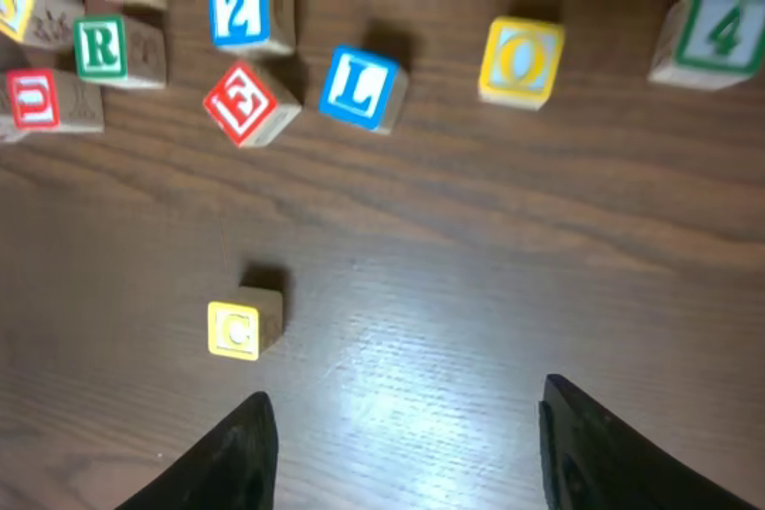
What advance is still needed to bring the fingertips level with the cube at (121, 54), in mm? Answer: around 176 mm
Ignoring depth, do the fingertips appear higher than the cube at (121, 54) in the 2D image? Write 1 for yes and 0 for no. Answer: 0
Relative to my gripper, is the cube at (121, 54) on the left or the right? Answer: left
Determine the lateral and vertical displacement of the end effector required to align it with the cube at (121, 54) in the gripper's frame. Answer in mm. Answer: left by 138 mm; up by 67 mm
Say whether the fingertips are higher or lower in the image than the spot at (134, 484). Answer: higher
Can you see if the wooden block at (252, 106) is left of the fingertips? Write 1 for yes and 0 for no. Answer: 1
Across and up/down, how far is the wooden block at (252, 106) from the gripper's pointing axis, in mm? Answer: left by 69 mm; up by 44 mm
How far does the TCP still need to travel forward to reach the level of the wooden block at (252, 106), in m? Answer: around 0.155 m
